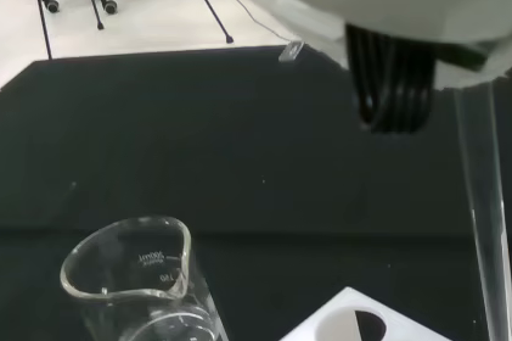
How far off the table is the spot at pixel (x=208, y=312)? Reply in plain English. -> Relative to the table, the height of the spot at pixel (x=208, y=312) is 55 millimeters.
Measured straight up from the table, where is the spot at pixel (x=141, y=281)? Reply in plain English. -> Measured up from the table, the spot at pixel (x=141, y=281) is at 60 millimeters.
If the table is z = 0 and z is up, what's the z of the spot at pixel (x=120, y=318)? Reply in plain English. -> The spot at pixel (x=120, y=318) is 80 millimeters above the table.
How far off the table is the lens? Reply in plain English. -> The lens's height over the table is 312 millimeters.
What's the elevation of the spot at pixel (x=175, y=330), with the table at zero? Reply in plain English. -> Measured up from the table, the spot at pixel (x=175, y=330) is at 58 millimeters.
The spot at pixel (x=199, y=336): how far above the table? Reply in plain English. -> The spot at pixel (x=199, y=336) is 46 millimeters above the table.
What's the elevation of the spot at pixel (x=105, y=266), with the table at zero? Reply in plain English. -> Measured up from the table, the spot at pixel (x=105, y=266) is at 81 millimeters.
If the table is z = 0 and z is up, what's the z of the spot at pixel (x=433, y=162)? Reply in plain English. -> Relative to the table, the height of the spot at pixel (x=433, y=162) is 0 millimeters.
